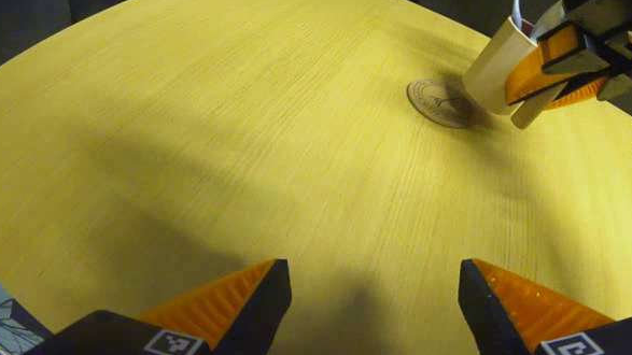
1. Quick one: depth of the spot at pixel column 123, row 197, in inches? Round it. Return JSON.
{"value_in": 9}
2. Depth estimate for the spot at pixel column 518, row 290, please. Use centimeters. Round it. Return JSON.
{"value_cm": 11}
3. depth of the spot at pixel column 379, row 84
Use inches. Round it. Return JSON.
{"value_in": 15}
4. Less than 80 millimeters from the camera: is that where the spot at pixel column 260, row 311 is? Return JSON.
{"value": false}
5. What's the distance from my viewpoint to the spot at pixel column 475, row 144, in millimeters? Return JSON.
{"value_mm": 354}
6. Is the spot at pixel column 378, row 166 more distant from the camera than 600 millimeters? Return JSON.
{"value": false}
